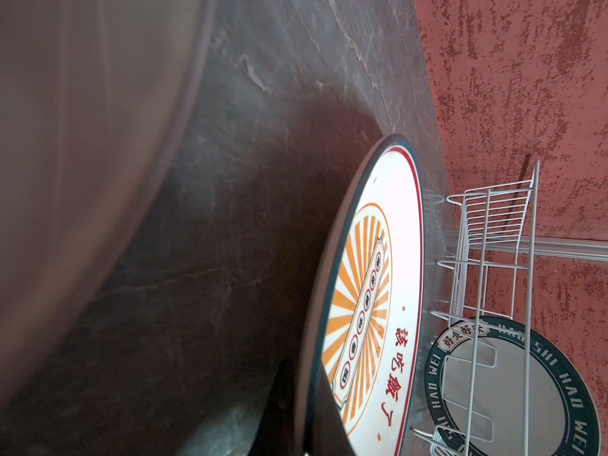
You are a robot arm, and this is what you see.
How far into the scene is the surface at (345, 417), counting from the camera, in millimetres? Just the number.
141
Which has the larger depth value, the surface at (275, 320) or the surface at (569, 325)?
surface at (569, 325)
How far from the camera would you say the surface at (37, 397) is, in millimetres? Just the number.
51
Say whether the surface at (479, 21) sits closer to the lens than the surface at (532, 345) does.
yes
The surface at (345, 417) and the surface at (275, 320): distance, in millimetres? Just the number.
77
How much distance separates the camera from the surface at (424, 158), in millimetres? Just the number.
308
Please give distance of the surface at (479, 21) from the surface at (532, 345). (in millimetres) Just the number.
354
